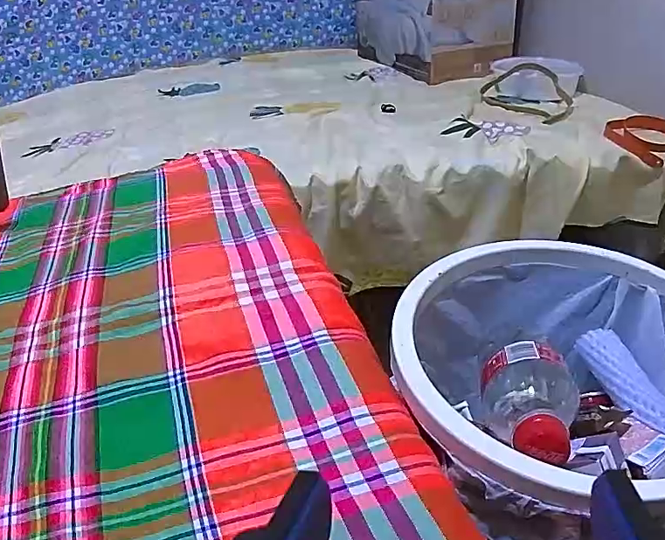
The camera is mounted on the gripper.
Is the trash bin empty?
No, there is a plastic bottle and other trash in it.

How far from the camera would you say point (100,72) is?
Maybe 135.7 centimeters.

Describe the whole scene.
A red, green and multicolored plaid cloth covers a surface in the foreground, with dark gripper tips at the bottom edge. To its right is a white-rimmed bin holding a clear bottle with a red cap and other trash. Behind them, a pale yellow cloth with a printed pattern covers another surface, with a box, a clear container and a few loops on it, near a blue patterned backdrop.

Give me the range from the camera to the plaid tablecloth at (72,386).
The depth is 27.3 centimeters.

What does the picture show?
It shows a surface covered in bright plaid cloth beside a lined trash bin, with a pale yellow patterned cloth spread out behind them.

